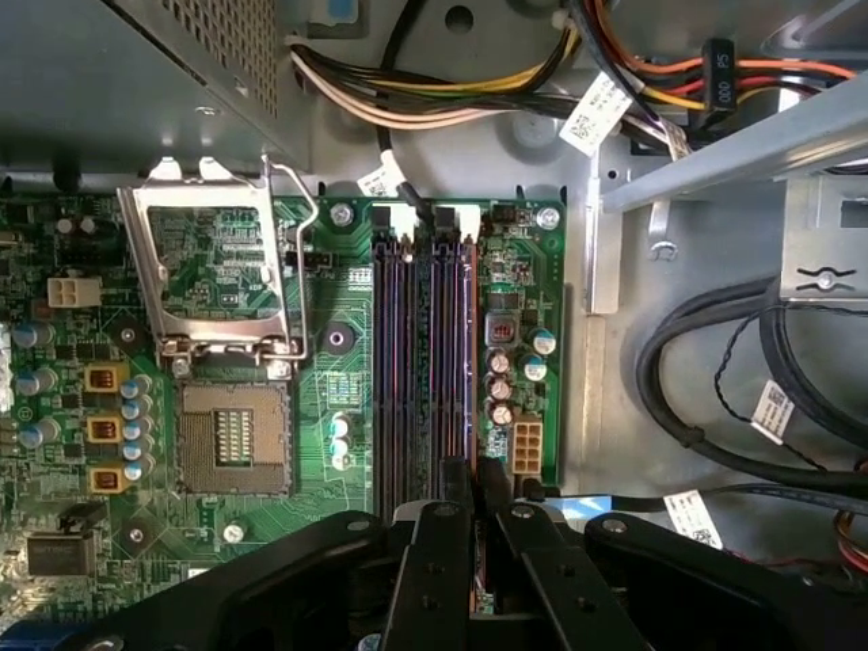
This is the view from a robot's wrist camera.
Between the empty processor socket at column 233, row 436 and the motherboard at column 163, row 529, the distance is 4.6 cm.
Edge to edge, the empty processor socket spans 4.1 cm.
